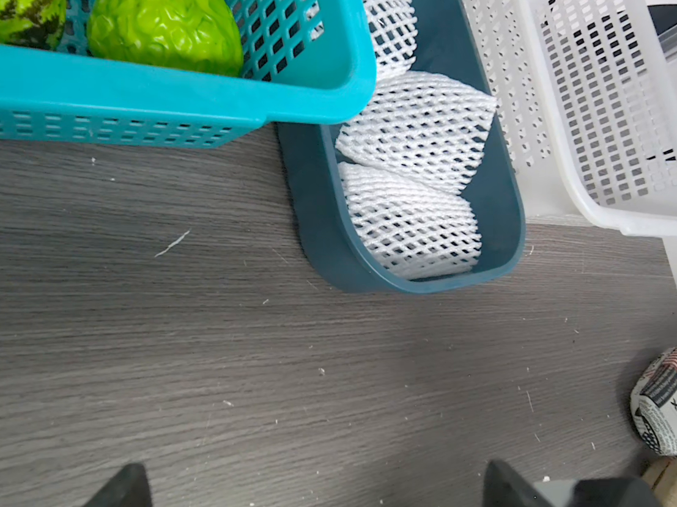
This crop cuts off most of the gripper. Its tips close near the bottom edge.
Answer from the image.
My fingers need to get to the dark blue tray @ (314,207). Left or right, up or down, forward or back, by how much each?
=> 0.00 m to the right, 0.00 m up and 0.16 m forward from the fingertips.
